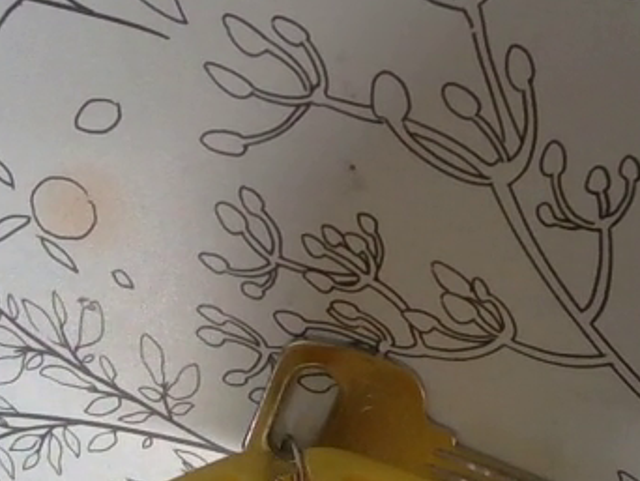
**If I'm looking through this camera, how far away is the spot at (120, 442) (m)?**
Somewhere near 0.106 metres.

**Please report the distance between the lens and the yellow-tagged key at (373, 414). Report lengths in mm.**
Maybe 96 millimetres.

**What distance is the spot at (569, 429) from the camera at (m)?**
It's about 0.093 metres away.

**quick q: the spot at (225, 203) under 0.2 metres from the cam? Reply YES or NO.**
YES

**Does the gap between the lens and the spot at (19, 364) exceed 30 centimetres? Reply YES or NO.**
NO

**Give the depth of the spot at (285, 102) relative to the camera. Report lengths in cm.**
Looks like 8.2 centimetres.

